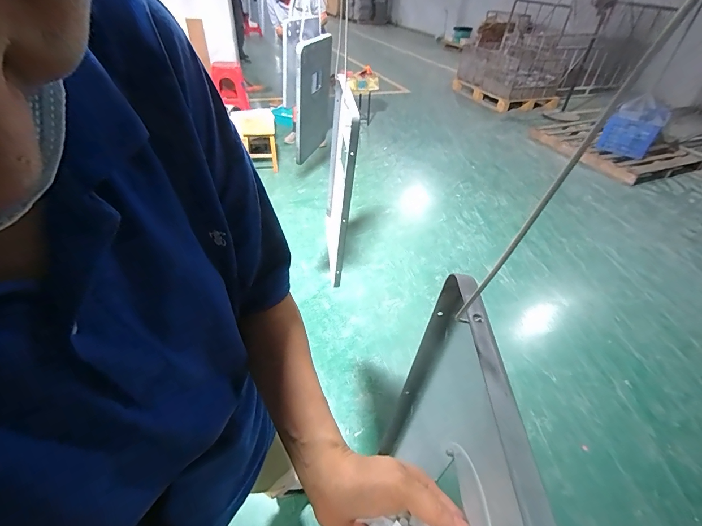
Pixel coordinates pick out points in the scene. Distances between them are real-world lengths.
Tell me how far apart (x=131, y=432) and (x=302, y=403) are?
0.130 metres

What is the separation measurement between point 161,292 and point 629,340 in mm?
2143

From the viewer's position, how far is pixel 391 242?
7.357 ft

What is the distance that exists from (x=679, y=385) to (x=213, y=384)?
2059 mm

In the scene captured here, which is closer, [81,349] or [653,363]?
[81,349]

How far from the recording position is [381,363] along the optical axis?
1.515m

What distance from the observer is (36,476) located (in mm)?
184

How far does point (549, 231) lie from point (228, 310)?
259.3 centimetres

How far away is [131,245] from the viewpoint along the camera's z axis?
20.6 centimetres

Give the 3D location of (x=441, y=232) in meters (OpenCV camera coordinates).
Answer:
(0.618, -0.207, 2.339)

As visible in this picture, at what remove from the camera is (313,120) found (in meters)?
1.501

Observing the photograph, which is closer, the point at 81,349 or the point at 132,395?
the point at 81,349

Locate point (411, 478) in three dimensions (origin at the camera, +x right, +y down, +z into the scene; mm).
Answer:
(46, 165, 261)

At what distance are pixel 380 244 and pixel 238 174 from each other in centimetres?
194.8

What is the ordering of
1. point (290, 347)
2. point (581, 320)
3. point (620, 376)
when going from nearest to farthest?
1. point (290, 347)
2. point (620, 376)
3. point (581, 320)

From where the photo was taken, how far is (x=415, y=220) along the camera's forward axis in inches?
98.06

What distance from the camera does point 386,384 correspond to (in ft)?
4.775

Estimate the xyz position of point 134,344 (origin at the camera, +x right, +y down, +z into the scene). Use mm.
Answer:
(-136, 51, 215)

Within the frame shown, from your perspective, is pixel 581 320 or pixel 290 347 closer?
pixel 290 347

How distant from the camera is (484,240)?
7.298 feet

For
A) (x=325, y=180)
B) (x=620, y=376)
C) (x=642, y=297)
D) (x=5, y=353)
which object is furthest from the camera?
(x=325, y=180)

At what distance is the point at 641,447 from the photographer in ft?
4.389

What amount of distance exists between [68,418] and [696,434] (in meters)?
2.009
